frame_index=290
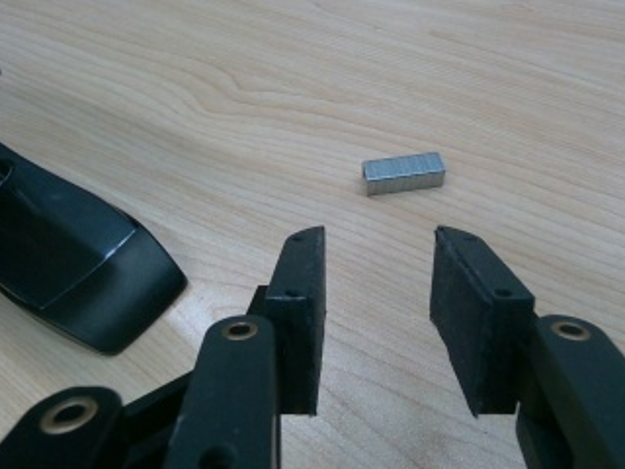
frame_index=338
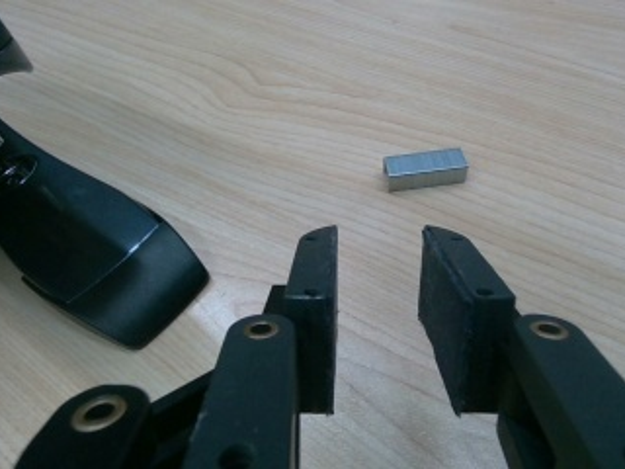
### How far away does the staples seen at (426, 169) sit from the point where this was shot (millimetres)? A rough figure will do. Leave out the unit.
182

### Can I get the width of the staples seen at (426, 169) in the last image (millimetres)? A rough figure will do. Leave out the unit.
14

